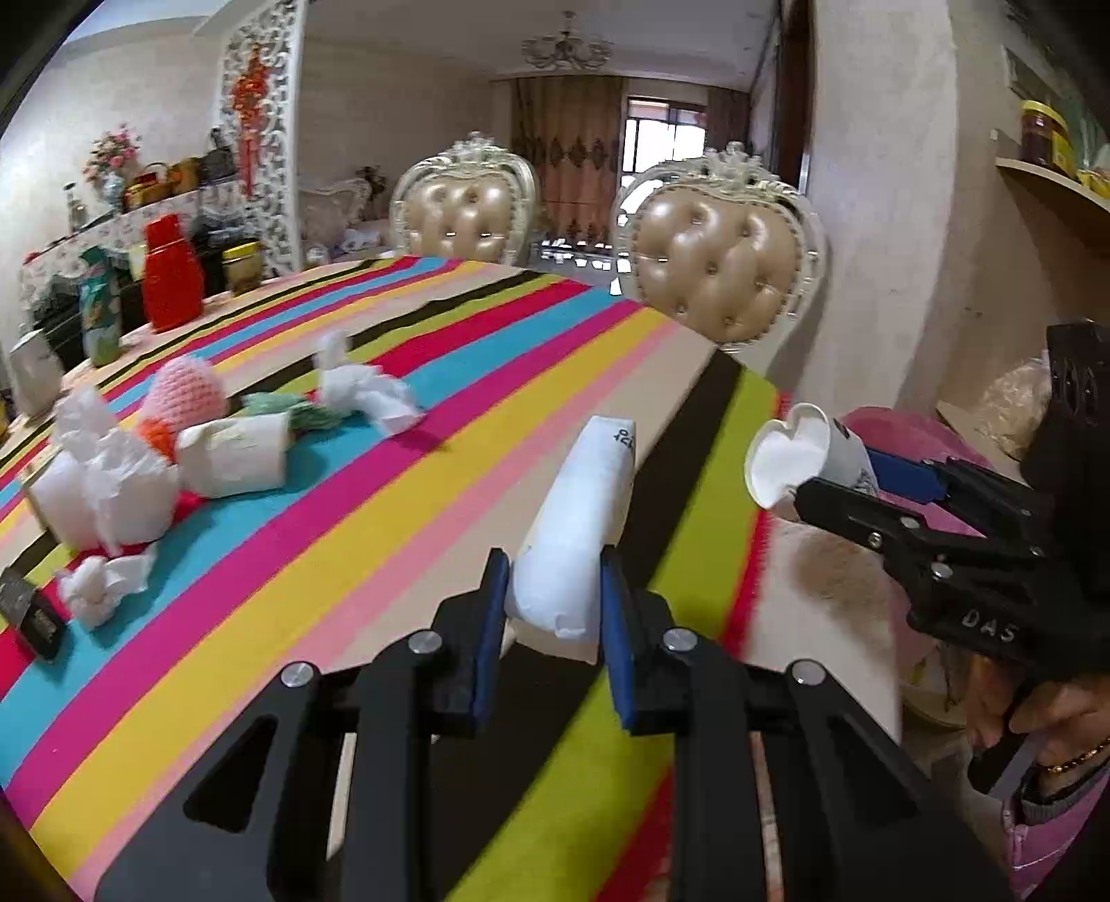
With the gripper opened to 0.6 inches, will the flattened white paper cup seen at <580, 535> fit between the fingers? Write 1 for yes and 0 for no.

0

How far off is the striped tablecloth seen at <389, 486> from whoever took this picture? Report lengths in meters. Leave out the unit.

0.259

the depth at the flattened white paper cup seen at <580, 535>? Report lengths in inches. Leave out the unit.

4.7

